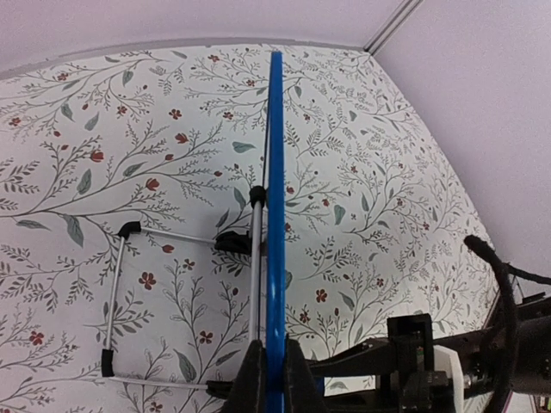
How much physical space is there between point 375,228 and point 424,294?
14.1 cm

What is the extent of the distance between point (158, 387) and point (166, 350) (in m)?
0.038

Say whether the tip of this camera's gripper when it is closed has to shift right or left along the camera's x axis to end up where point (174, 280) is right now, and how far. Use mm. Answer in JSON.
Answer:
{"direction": "left", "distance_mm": 98}

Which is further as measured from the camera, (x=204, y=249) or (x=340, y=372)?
(x=204, y=249)

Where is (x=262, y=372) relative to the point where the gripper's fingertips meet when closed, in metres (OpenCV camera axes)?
(-0.003, -0.004, -0.020)

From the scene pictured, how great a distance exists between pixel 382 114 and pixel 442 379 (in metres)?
0.576

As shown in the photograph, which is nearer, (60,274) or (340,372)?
(340,372)

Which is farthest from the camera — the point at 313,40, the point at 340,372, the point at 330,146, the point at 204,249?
the point at 313,40

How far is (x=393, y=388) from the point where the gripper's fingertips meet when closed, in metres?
0.137

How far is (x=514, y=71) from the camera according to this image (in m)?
0.479

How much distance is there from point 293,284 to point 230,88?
29.5 centimetres

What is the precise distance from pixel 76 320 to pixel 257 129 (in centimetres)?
32.6

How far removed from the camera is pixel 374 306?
36.2 centimetres

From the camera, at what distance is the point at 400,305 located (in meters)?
0.384

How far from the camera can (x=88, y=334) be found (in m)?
0.213

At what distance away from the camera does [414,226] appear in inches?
18.55

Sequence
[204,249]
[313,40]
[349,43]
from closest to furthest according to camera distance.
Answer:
[204,249] → [313,40] → [349,43]

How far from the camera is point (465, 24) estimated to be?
530 mm

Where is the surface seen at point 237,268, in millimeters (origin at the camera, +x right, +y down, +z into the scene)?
(-38, 71, 306)

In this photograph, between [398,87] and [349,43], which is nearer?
[349,43]

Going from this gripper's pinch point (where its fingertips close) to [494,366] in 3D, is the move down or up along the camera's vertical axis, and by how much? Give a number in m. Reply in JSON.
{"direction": "down", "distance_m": 0.073}

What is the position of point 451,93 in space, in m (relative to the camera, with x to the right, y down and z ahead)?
(0.467, -0.286, 0.634)

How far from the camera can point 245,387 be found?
6.4 cm

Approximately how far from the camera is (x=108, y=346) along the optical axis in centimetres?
21.7

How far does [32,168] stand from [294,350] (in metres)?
0.325

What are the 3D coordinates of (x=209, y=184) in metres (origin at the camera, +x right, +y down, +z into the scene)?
(-0.073, -0.021, 0.335)

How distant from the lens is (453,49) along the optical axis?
58.4cm
